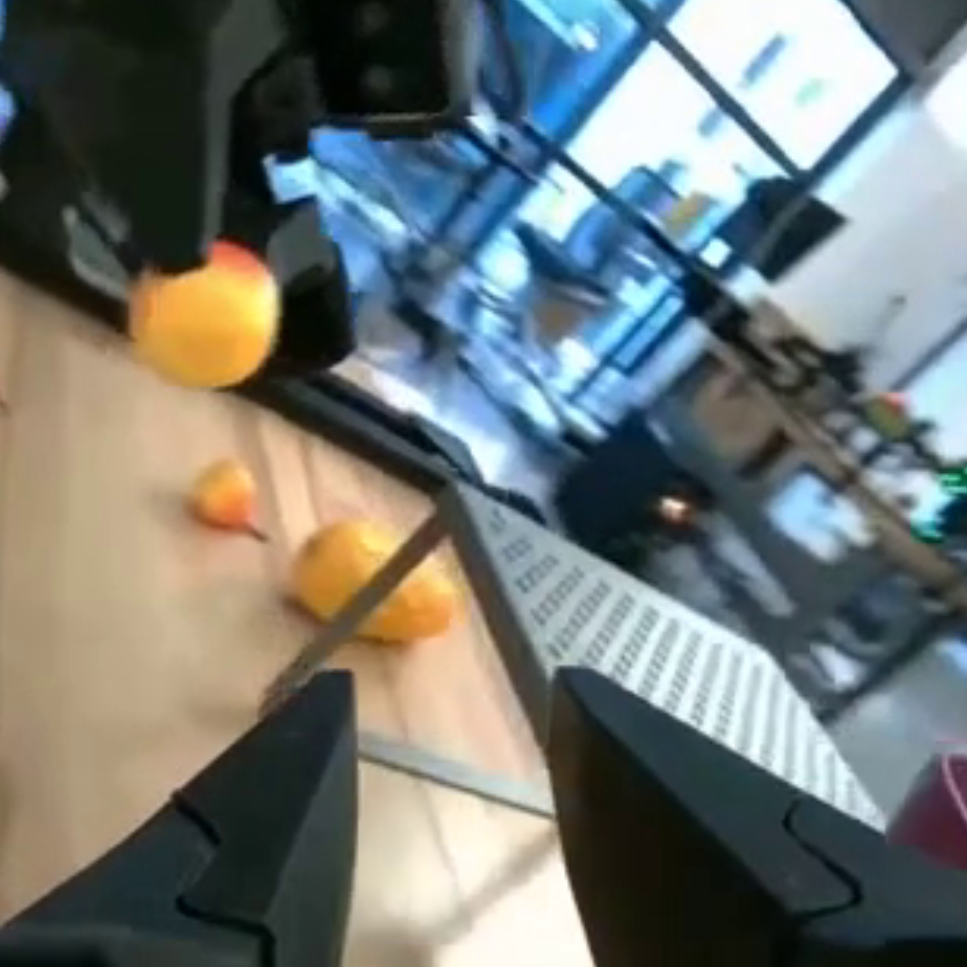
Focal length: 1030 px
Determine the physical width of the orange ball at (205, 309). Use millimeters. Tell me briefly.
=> I'd say 31 millimetres.
